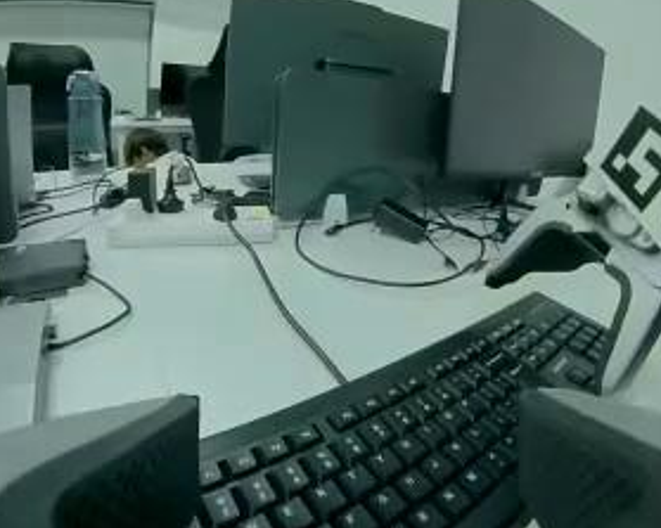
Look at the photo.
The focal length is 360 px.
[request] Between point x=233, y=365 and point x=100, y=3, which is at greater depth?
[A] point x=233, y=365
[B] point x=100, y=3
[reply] [B] point x=100, y=3
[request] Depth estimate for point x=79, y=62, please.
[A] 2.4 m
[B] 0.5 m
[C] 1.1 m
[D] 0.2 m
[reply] [C] 1.1 m
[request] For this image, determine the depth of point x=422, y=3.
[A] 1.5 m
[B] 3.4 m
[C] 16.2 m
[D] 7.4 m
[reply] [A] 1.5 m
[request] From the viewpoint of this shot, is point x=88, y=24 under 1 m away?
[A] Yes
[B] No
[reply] [B] No
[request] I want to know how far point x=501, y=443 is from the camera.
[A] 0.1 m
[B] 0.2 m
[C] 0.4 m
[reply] [B] 0.2 m
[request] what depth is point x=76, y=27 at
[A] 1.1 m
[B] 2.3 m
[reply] [B] 2.3 m
